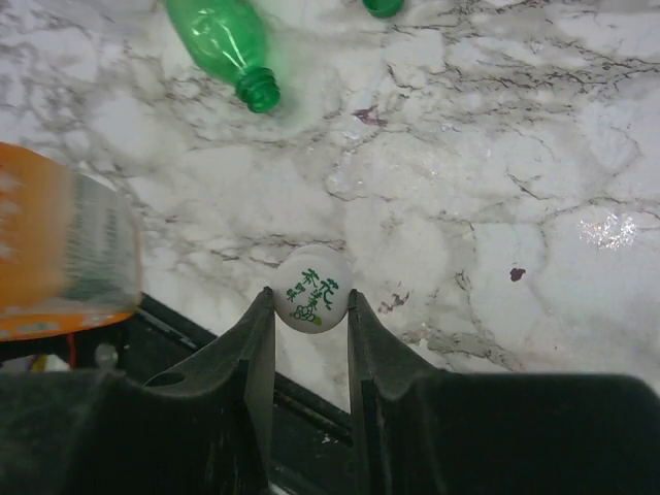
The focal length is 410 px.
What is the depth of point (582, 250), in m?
0.238
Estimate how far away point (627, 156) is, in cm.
22.8
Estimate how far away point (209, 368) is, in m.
0.081
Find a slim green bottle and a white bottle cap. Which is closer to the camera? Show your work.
Slim green bottle: at (227, 40), depth ≈ 28.5 cm
White bottle cap: at (311, 288), depth ≈ 14.2 cm
Comparison: 14.2 < 28.5
Answer: white bottle cap
